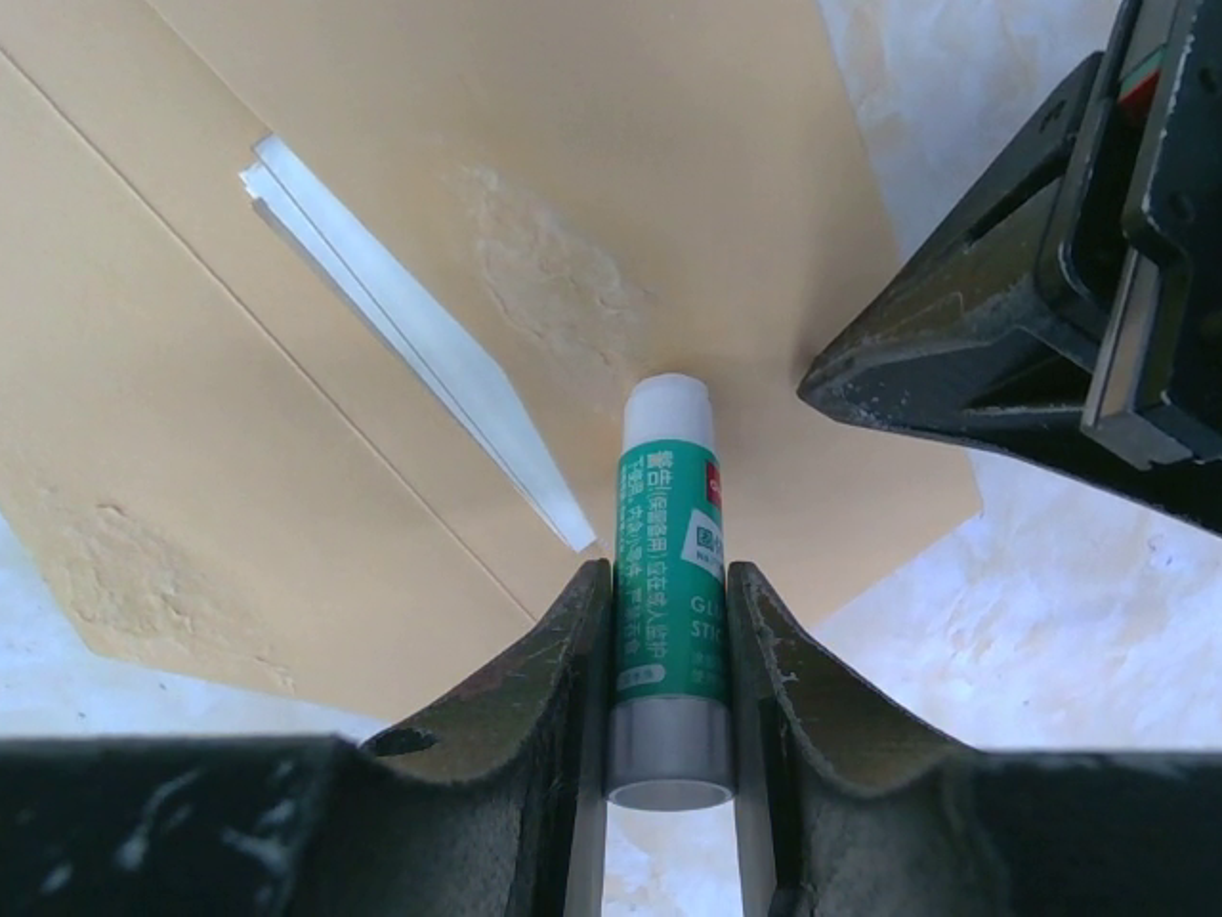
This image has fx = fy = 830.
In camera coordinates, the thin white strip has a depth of 14.3 cm.
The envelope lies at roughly 12.5 cm from the camera.
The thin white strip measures 1.2 cm across.
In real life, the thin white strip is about 8.5 cm long.
